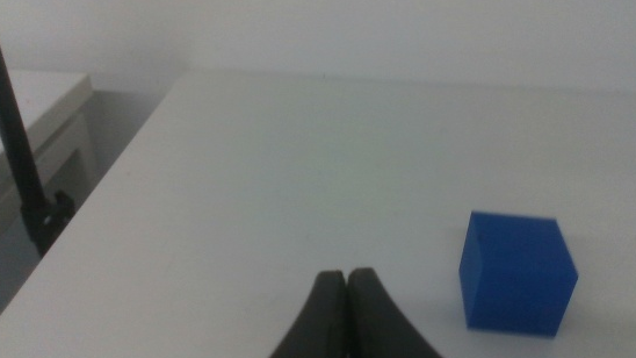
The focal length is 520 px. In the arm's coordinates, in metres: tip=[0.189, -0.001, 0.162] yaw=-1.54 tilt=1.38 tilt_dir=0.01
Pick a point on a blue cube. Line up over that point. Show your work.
Blue cube: at (517, 273)
Going straight down, the gripper lands: below the picture
Gap right in the picture ≈ 0.100 m
Gap up in the picture ≈ 0.124 m
Picture right, in the arm's axes = (cos(yaw), sin(yaw)) = (cos(-1.54), sin(-1.54)) = (0.031, -1.000)
Picture up, in the arm's axes = (-sin(yaw), cos(yaw)) = (1.000, 0.031)
Move = gap right · picture right + gap up · picture up = 0.100 · (0.031, -1.000) + 0.124 · (1.000, 0.031) = (0.127, -0.096) m
New position = tip + move = (0.189, -0.001) + (0.127, -0.096) = (0.316, -0.097) m
Length of the move = √(0.127² + (-0.096)²) = 0.159 m
Lined up before moving (within 0.02 m)? 0.159 ≥ 0.02, so no
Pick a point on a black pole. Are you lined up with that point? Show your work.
Black pole: at (6, 104)
Going straight down, the gripper lands: below the picture
Gap right in the picture ≈ -0.241 m
Gap up in the picture ≈ 0.281 m
Picture right, in the arm's axes = (cos(yaw), sin(yaw)) = (cos(-1.54), sin(-1.54)) = (0.031, -1.000)
Picture up, in the arm's axes = (-sin(yaw), cos(yaw)) = (1.000, 0.031)
Move = gap right · picture right + gap up · picture up = -0.241 · (0.031, -1.000) + 0.281 · (1.000, 0.031) = (0.274, 0.250) m
New position = tip + move = (0.189, -0.001) + (0.274, 0.250) = (0.463, 0.249) m
Length of the move = √(0.274² + 0.250²) = 0.371 m
Lined up (within 0.02 m)? 0.371 ≥ 0.02, so no
